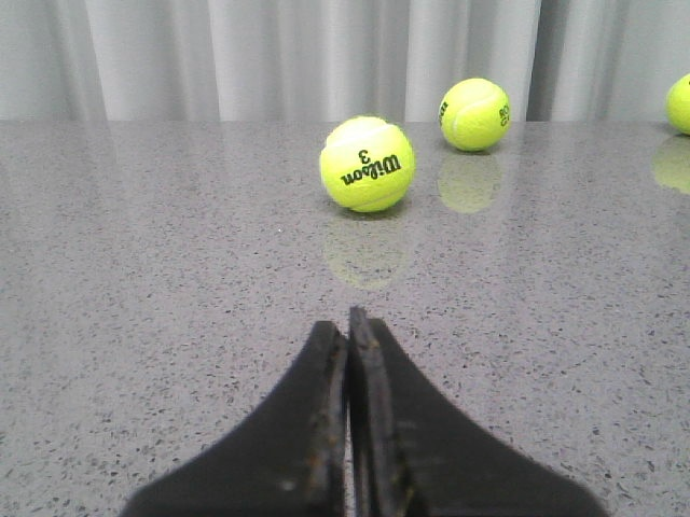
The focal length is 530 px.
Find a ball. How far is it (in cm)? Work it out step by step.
Pixel: (368, 155)
Endpoints: (367, 116), (367, 211)
Size in the image = 211 - 116 = 95 px
Actual size: about 6.5 cm
Depth = focal length * actual size / size in the image = 530 * 6.5 / 95 = 36.3 cm
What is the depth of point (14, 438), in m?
0.198
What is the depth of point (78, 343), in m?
0.249
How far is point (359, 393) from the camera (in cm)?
9.8
